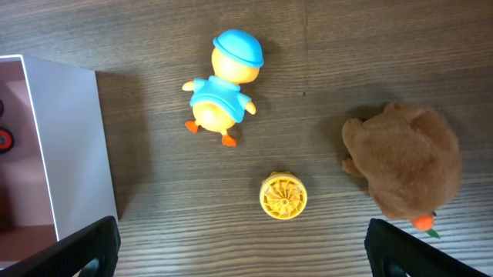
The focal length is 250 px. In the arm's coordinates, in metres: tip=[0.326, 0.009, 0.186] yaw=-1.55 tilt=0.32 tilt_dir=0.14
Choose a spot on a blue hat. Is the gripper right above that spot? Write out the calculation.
Blue hat: pixel (236, 43)
Where the gripper would land: (251, 148)
Gap right in the picture ~ -0.015 m
Gap up in the picture ~ 0.107 m
Picture right, in the arm's axes = (cos(yaw), sin(yaw)) = (cos(-1.55), sin(-1.55)) = (0.021, -1.000)
Picture up, in the arm's axes = (-sin(yaw), cos(yaw)) = (1.000, 0.021)
Move = gap right * picture right + gap up * picture up = -0.015 * (0.021, -1.000) + 0.107 * (1.000, 0.021) = (0.107, 0.017) m
New position = tip + move = (0.326, 0.009) + (0.107, 0.017) = (0.433, 0.026) m
Length of the move = sqrt(0.107**2 + 0.017**2) = 0.108 m
Lined up (within 0.02 m)? 0.108 >= 0.02, so no
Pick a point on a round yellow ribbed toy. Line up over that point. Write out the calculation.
Round yellow ribbed toy: pixel (283, 191)
Where the gripper would land: (251, 148)
Gap right in the picture ~ 0.035 m
Gap up in the picture ~ -0.043 m
Picture right, in the arm's axes = (cos(yaw), sin(yaw)) = (cos(-1.55), sin(-1.55)) = (0.021, -1.000)
Picture up, in the arm's axes = (-sin(yaw), cos(yaw)) = (1.000, 0.021)
Move = gap right * picture right + gap up * picture up = 0.035 * (0.021, -1.000) + (-0.043) * (1.000, 0.021) = (-0.042, -0.036) m
New position = tip + move = (0.326, 0.009) + (-0.042, -0.036) = (0.284, -0.027) m
Length of the move = sqrt((-0.042)**2 + (-0.036)**2) = 0.055 m
Lined up to begin with (within 0.02 m)? 0.055 >= 0.02, so no
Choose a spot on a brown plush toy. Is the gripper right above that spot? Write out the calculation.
Brown plush toy: pixel (403, 145)
Where the gripper would land: (251, 148)
Gap right in the picture ~ 0.125 m
Gap up in the picture ~ 0.017 m
Picture right, in the arm's axes = (cos(yaw), sin(yaw)) = (cos(-1.55), sin(-1.55)) = (0.021, -1.000)
Picture up, in the arm's axes = (-sin(yaw), cos(yaw)) = (1.000, 0.021)
Move = gap right * picture right + gap up * picture up = 0.125 * (0.021, -1.000) + 0.017 * (1.000, 0.021) = (0.020, -0.125) m
New position = tip + move = (0.326, 0.009) + (0.020, -0.125) = (0.346, -0.116) m
Length of the move = sqrt(0.020**2 + (-0.125)**2) = 0.127 m
Lined up (within 0.02 m)? 0.127 >= 0.02, so no
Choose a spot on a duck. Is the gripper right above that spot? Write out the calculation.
Duck: pixel (219, 104)
Where the gripper would land: (251, 148)
Gap right in the picture ~ -0.030 m
Gap up in the picture ~ 0.051 m
Picture right, in the arm's axes = (cos(yaw), sin(yaw)) = (cos(-1.55), sin(-1.55)) = (0.021, -1.000)
Picture up, in the arm's axes = (-sin(yaw), cos(yaw)) = (1.000, 0.021)
Move = gap right * picture right + gap up * picture up = -0.030 * (0.021, -1.000) + 0.051 * (1.000, 0.021) = (0.050, 0.031) m
New position = tip + move = (0.326, 0.009) + (0.050, 0.031) = (0.376, 0.040) m
Length of the move = sqrt(0.050**2 + 0.031**2) = 0.059 m
Lined up (within 0.02 m)? 0.059 >= 0.02, so no
